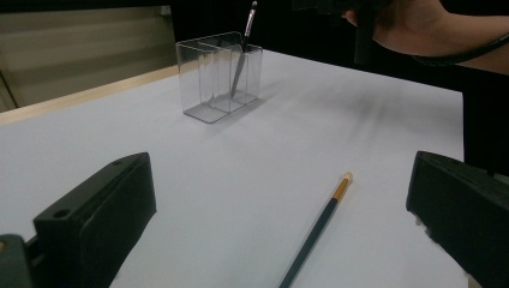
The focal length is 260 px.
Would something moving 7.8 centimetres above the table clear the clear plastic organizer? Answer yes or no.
No.

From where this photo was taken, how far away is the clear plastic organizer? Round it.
Around 34 centimetres.

